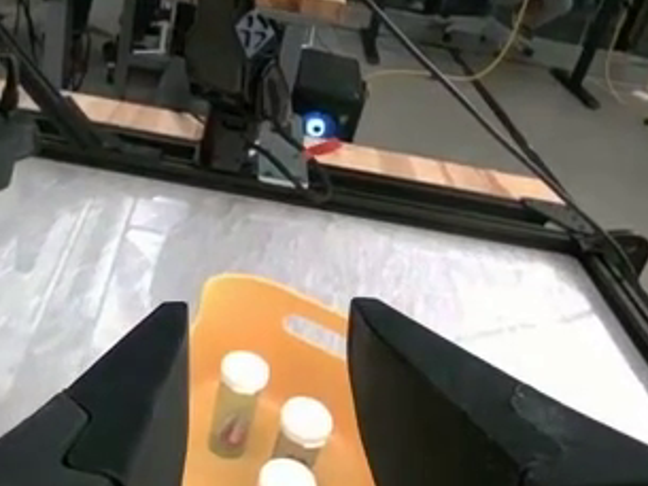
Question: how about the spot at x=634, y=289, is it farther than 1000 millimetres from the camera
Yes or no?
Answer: no

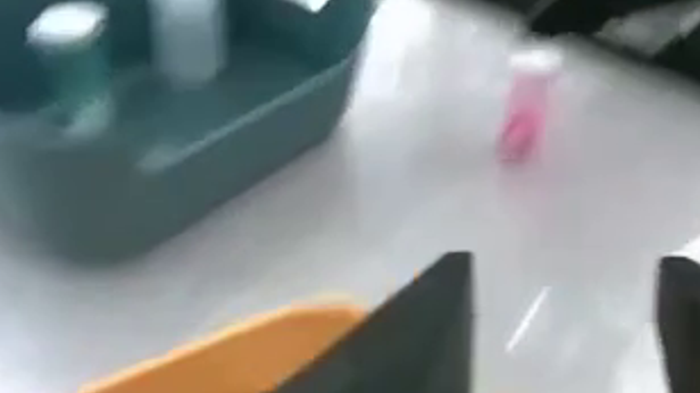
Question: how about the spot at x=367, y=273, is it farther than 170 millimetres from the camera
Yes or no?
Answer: yes

